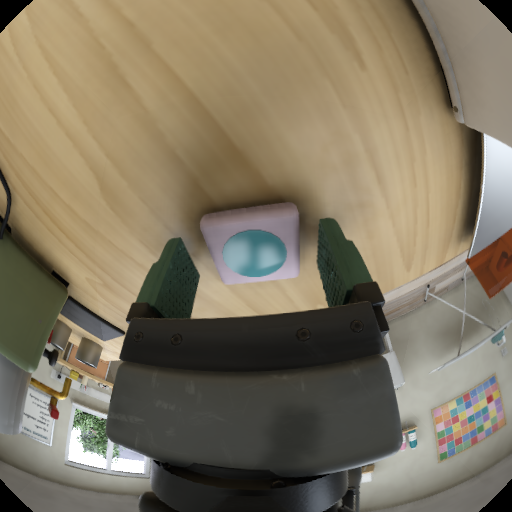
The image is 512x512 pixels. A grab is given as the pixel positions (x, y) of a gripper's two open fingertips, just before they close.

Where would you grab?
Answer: [[198, 250], [314, 236]]

